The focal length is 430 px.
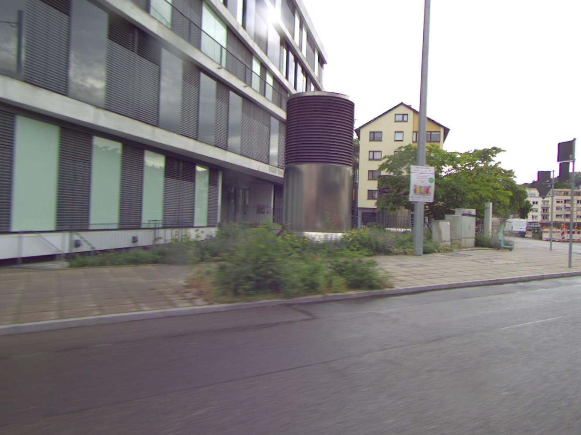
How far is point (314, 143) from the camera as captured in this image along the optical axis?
585 inches

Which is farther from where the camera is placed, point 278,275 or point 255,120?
point 255,120

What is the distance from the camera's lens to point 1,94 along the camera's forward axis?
1004 cm

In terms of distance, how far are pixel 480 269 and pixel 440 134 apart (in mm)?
53282

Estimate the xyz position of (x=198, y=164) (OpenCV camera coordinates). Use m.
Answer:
(-4.35, -2.44, 20.35)

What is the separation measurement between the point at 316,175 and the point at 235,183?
1270cm

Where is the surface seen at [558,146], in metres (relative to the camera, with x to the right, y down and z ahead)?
(8.32, -2.11, 12.99)

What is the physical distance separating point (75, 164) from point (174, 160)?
549cm

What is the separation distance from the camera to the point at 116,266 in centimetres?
991

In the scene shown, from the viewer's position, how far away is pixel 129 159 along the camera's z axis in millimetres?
15401

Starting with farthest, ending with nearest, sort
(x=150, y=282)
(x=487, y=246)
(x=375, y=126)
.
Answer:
1. (x=375, y=126)
2. (x=487, y=246)
3. (x=150, y=282)

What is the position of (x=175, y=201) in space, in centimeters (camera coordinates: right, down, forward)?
(-487, -68, 1842)

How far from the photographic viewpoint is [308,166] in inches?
585

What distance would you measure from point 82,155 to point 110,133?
4.72 ft

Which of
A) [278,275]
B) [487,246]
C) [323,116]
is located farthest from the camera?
[487,246]

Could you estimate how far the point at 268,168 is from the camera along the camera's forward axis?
25.5 meters

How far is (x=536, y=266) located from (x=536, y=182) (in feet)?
35.4

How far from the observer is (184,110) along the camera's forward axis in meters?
17.6

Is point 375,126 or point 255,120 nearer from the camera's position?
point 255,120

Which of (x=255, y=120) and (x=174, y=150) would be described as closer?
(x=174, y=150)

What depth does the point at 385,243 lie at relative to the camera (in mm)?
14549

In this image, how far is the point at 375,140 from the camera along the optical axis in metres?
62.0

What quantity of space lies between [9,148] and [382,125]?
184 feet
